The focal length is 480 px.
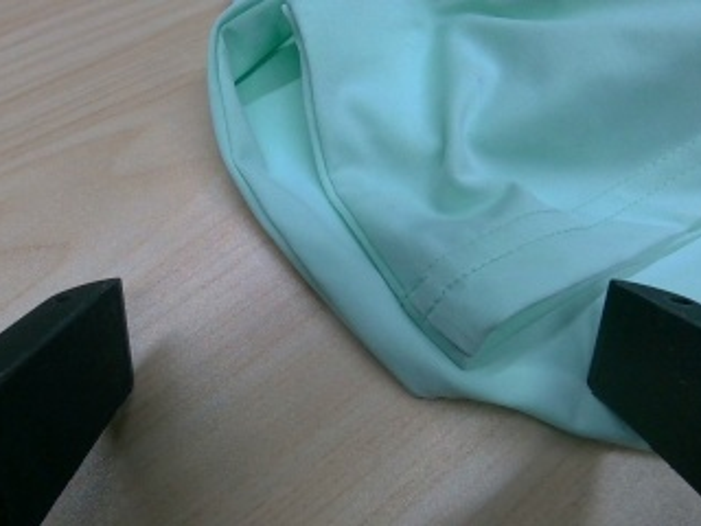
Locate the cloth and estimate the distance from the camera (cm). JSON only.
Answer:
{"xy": [513, 165], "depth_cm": 10.7}

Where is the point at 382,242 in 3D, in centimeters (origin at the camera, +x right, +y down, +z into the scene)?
(0.6, -0.4, 9.6)

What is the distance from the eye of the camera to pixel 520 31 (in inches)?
4.22

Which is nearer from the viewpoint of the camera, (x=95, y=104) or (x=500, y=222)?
(x=500, y=222)

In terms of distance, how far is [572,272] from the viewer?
0.09m

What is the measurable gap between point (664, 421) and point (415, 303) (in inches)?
1.65

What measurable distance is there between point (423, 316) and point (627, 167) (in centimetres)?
6.1

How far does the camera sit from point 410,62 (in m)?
0.11

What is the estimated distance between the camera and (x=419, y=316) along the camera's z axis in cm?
9.0

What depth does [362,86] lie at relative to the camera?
0.11 m

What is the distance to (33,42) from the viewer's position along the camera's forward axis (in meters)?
0.14

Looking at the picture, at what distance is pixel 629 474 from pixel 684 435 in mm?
23

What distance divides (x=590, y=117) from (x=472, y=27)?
3.3 centimetres

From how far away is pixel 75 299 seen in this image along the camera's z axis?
0.07 metres

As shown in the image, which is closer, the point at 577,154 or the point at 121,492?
the point at 121,492

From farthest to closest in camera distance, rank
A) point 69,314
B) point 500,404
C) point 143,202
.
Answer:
point 143,202, point 500,404, point 69,314

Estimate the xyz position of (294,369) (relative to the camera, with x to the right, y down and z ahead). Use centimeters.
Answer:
(-1.2, 2.2, 9.8)

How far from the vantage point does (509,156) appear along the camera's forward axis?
0.349 ft
